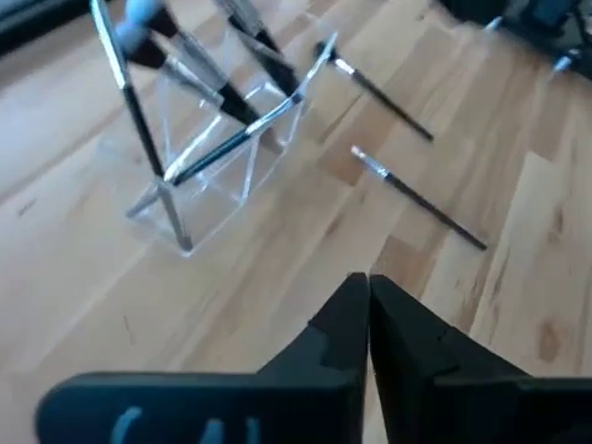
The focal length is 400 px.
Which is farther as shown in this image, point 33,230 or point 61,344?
point 33,230

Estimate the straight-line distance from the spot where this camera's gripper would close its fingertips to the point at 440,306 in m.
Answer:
0.21

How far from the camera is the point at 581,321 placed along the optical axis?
0.31 m

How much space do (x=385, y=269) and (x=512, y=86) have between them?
31.2 cm

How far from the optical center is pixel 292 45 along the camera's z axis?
1.314ft

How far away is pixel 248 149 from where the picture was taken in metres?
0.33

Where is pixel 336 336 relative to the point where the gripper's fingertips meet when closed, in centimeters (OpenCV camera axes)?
(-1.5, 0.0, -3.9)

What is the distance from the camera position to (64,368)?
23.1 centimetres

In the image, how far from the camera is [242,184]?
30.9 cm

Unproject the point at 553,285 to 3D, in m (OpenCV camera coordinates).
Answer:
(0.222, 0.055, 0.321)

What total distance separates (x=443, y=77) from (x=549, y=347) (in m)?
0.30

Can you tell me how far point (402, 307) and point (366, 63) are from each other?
38.2cm

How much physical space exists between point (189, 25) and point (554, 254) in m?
0.40

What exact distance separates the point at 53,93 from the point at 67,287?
0.514 feet

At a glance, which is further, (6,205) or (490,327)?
(490,327)

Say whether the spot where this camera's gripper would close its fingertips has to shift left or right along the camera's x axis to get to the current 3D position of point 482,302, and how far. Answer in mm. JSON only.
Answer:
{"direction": "right", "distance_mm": 126}

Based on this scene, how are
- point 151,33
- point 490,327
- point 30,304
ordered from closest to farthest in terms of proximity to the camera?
point 151,33 → point 30,304 → point 490,327

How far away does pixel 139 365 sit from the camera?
0.779ft

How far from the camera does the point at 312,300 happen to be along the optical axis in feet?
0.91

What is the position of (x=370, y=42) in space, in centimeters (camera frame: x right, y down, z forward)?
(8.2, -19.6, 43.0)

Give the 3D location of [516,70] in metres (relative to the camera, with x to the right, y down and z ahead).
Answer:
(0.272, -0.187, 0.466)

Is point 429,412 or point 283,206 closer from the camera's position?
point 429,412

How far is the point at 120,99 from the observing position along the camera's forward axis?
1.069 feet

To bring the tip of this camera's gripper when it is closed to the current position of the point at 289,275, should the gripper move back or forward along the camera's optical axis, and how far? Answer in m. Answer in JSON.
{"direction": "forward", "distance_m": 0.174}

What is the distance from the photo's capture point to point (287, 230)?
29.9 cm

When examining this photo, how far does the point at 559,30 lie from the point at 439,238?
38.2cm

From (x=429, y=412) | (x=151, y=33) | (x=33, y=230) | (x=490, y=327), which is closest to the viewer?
(x=429, y=412)
